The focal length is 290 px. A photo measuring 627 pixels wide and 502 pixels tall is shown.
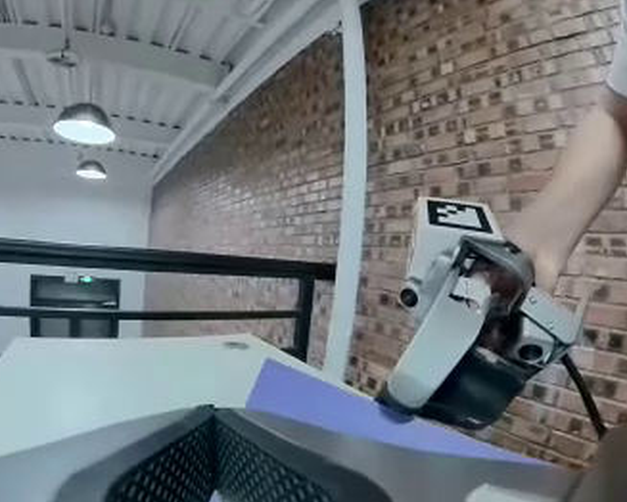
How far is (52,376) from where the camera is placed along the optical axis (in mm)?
300

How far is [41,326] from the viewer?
12.778 feet

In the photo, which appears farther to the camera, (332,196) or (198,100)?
(198,100)

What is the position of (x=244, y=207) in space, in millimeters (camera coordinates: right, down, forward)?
(-517, -339, 2190)

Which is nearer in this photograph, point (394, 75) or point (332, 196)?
point (394, 75)

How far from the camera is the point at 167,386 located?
38.8 centimetres

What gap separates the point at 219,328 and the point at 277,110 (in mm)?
1805

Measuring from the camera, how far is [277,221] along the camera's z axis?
1851 mm

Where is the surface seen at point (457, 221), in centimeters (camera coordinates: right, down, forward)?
(11.7, -2.4, 24.0)

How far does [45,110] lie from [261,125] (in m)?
3.437

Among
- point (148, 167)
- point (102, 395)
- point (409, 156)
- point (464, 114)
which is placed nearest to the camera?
point (102, 395)

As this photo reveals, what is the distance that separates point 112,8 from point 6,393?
2860mm

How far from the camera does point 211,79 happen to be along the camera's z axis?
100.65 inches

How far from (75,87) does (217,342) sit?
12.790 feet

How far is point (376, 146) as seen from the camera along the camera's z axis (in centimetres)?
131.3

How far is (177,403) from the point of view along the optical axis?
13.57 inches

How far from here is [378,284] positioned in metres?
1.252

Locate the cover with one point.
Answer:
(369, 407)
